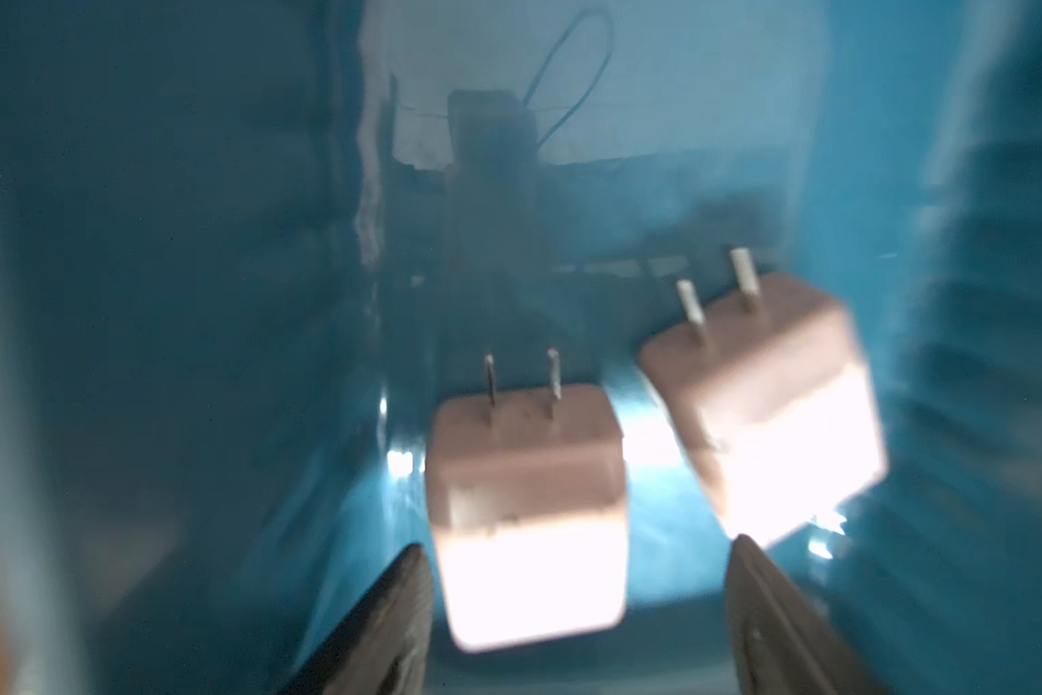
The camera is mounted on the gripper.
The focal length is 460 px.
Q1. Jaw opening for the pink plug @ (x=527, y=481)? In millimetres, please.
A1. approx. 39 millimetres

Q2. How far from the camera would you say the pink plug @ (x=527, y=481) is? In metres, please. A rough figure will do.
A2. approx. 0.09 metres

